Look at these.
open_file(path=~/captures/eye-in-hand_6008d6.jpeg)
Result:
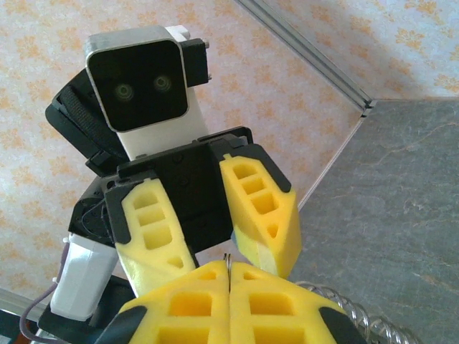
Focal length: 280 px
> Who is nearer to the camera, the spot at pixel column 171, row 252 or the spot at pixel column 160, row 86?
The spot at pixel column 171, row 252.
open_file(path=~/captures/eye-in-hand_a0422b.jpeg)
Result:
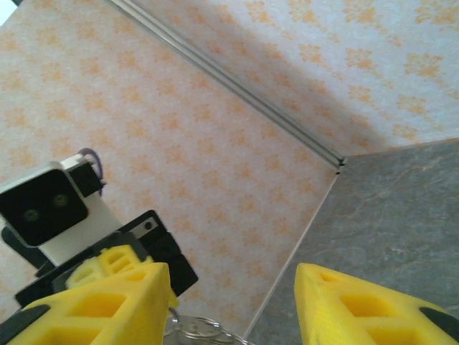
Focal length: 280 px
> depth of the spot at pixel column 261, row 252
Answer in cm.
80.6 centimetres.
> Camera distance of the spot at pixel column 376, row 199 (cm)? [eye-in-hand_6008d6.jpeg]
56.5 centimetres.
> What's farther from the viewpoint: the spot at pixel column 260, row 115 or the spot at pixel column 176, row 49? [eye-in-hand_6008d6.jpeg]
The spot at pixel column 260, row 115.
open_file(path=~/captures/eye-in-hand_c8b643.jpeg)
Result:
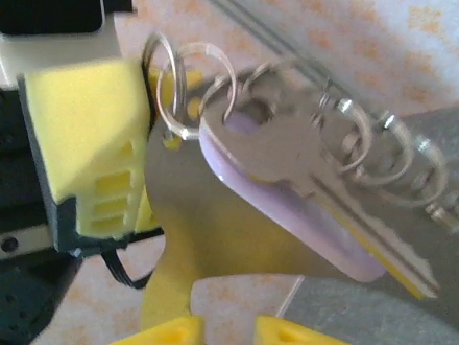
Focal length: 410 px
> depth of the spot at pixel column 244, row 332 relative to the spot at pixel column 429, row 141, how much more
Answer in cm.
14.9 centimetres.
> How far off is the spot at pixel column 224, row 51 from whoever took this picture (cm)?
80.3 centimetres.
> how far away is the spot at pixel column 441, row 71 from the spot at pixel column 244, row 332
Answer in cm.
59.7 centimetres.
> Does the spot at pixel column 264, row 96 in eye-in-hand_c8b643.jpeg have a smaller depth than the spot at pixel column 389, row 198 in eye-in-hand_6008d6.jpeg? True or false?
True.
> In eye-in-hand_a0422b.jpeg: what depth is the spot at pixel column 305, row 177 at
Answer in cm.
84.1 centimetres.
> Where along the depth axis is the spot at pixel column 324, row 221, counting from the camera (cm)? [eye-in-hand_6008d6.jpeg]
66.1 centimetres.
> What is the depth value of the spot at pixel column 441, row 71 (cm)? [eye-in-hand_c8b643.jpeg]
63.6 centimetres.
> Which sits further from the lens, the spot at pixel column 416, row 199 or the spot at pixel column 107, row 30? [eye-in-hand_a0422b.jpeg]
The spot at pixel column 107, row 30.
